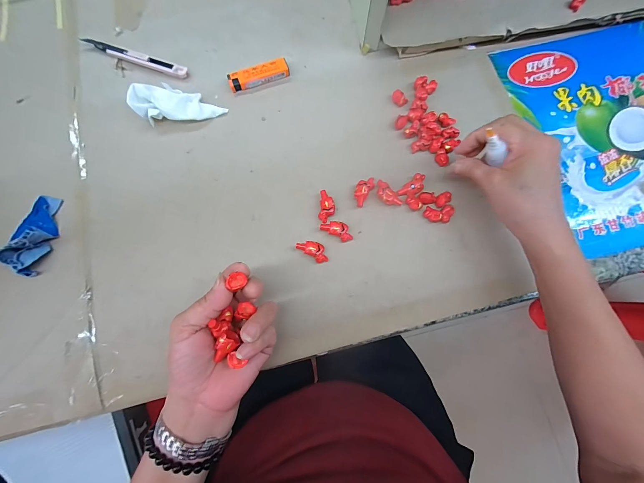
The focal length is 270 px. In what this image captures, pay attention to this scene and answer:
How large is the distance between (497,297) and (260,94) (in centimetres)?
39.5

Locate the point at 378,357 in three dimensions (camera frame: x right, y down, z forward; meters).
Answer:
(0.093, 0.192, 0.453)

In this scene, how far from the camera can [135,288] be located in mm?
305

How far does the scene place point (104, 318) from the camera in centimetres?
29.9

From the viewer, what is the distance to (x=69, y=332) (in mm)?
297

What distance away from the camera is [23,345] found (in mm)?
295

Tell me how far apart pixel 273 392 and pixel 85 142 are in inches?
16.61

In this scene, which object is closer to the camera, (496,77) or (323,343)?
(323,343)

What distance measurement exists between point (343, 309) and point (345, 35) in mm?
382

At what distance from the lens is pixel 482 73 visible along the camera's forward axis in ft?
1.207

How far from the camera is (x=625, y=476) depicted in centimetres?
22.8

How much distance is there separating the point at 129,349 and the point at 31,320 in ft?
0.373

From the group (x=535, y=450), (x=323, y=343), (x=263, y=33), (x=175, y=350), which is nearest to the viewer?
(x=175, y=350)

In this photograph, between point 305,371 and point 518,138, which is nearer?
point 518,138

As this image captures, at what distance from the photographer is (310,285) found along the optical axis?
0.310 meters

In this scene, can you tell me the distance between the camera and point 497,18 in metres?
0.374

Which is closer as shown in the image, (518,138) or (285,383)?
(518,138)

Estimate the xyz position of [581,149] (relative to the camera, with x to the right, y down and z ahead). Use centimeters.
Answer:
(32.9, -11.7, 34.8)

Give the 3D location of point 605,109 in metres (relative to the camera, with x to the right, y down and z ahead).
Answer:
(0.373, -0.174, 0.361)

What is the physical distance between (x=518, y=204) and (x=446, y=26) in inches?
11.19

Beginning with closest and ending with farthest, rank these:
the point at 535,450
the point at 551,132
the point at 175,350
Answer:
1. the point at 175,350
2. the point at 551,132
3. the point at 535,450

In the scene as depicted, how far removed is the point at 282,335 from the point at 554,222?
0.286 m

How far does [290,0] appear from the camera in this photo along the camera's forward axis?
0.406 m
